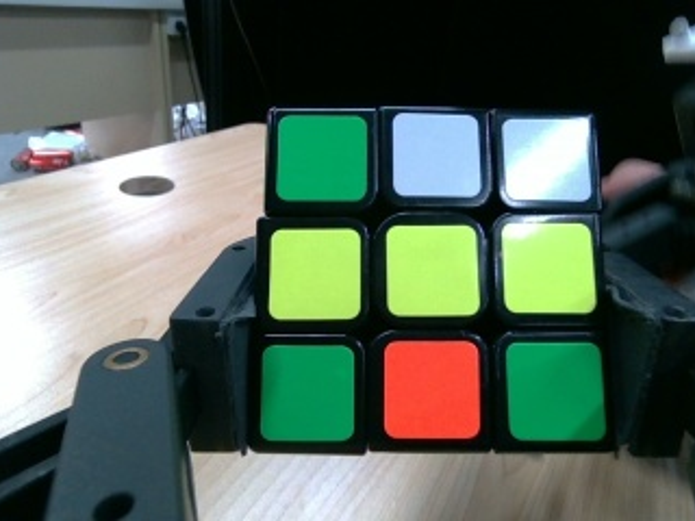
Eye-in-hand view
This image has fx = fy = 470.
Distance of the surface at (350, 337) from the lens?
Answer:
about 8.2 centimeters
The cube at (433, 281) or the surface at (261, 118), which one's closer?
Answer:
the cube at (433, 281)
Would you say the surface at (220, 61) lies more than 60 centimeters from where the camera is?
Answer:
yes
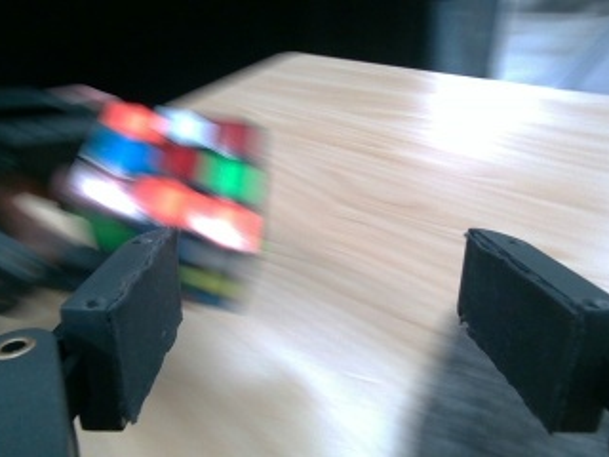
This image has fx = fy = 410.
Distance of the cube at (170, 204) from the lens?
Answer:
about 13.6 centimeters
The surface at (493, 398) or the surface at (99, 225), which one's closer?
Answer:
the surface at (99, 225)
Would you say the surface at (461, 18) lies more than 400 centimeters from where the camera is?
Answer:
no
